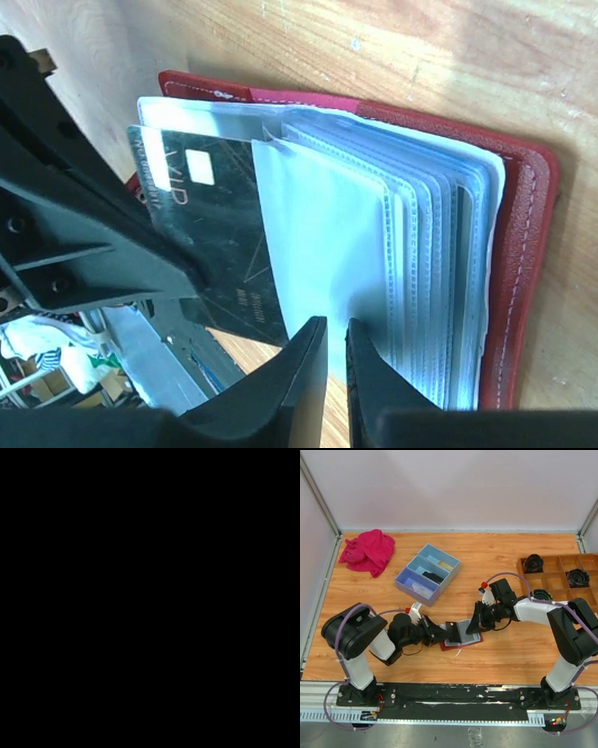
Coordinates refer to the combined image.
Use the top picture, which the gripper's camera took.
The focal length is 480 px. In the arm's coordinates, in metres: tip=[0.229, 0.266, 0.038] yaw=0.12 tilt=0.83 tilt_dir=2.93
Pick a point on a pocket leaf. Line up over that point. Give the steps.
Pocket leaf: at (320, 246)
Going straight down, the gripper lands at: (339, 324)
Gap right in the image ≈ -0.008 m
Gap up in the image ≈ 0.025 m
Image right, in the arm's axes = (cos(yaw), sin(yaw)) = (cos(0.12), sin(0.12)) = (0.993, 0.120)
Image up, in the arm's axes = (-sin(yaw), cos(yaw)) = (-0.120, 0.993)
Move = gap right × image right + gap up × image up = -0.008 × (0.993, 0.120) + 0.025 × (-0.120, 0.993) = (-0.011, 0.024) m
Target = tip + move = (0.229, 0.266) + (-0.011, 0.024) = (0.218, 0.290) m
Length of the move = √((-0.011)² + 0.024²) = 0.026 m
Lined up already (within 0.02 m)? 0.026 ≥ 0.02, so no
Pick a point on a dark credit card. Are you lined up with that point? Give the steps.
Dark credit card: at (213, 239)
Going straight down, the gripper lands at: (339, 324)
Gap right in the image ≈ -0.053 m
Gap up in the image ≈ 0.012 m
Image right, in the arm's axes = (cos(yaw), sin(yaw)) = (cos(0.12), sin(0.12)) = (0.993, 0.120)
Image up, in the arm's axes = (-sin(yaw), cos(yaw)) = (-0.120, 0.993)
Move = gap right × image right + gap up × image up = -0.053 × (0.993, 0.120) + 0.012 × (-0.120, 0.993) = (-0.054, 0.006) m
Target = tip + move = (0.229, 0.266) + (-0.054, 0.006) = (0.175, 0.272) m
Length of the move = √((-0.054)² + 0.006²) = 0.054 m
Lined up (within 0.02 m)? 0.054 ≥ 0.02, so no
